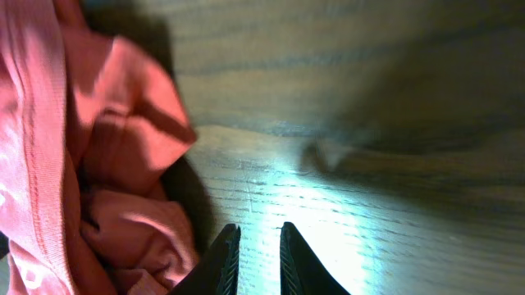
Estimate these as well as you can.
### which way to nudge the arm for the orange cloth @ [93, 118], left or right
Left.

### Quick check: fingertips to the orange cloth @ [93, 118], along the approach axis, how far, in inches? Round it.
Approx. 2 inches.

